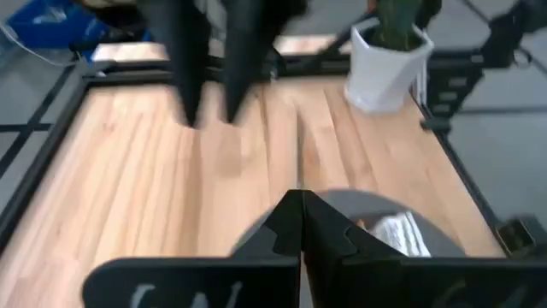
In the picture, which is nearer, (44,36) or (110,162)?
(110,162)

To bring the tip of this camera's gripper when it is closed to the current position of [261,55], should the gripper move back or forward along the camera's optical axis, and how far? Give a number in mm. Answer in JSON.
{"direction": "forward", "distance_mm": 24}

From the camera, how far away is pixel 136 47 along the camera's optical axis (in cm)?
71.9

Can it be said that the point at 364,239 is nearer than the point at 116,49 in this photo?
Yes

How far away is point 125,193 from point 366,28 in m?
0.525

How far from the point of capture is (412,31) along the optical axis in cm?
48.7

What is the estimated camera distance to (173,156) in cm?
50.5

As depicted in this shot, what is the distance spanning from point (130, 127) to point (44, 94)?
1.954 m

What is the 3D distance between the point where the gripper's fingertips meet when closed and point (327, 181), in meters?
0.371

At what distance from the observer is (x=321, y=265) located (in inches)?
2.85

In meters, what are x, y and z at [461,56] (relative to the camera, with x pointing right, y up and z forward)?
(0.461, 0.250, 0.681)

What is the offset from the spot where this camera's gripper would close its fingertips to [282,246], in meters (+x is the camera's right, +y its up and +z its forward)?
(-0.009, -0.002, -0.046)

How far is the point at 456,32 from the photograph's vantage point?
2478 millimetres

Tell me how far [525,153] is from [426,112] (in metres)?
1.546

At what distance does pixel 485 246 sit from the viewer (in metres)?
0.402

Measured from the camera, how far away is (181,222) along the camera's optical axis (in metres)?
0.424

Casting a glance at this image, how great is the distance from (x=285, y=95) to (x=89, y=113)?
41.6 centimetres

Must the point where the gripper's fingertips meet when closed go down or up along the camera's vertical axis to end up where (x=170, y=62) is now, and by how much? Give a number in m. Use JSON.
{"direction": "up", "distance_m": 0.061}

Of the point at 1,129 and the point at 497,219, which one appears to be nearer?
the point at 497,219

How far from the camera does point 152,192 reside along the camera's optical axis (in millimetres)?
457

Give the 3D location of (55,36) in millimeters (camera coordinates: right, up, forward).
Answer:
(-1757, 957, 2181)

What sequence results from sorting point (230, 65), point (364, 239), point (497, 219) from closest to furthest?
point (364, 239)
point (230, 65)
point (497, 219)

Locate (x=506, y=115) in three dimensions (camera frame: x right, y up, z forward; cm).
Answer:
(152.1, 26.8, 180.5)

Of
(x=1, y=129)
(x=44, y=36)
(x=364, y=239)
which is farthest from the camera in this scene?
(x=44, y=36)

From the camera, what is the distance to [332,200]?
44.5cm

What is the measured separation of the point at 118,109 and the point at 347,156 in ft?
1.581

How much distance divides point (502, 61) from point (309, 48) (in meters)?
0.472
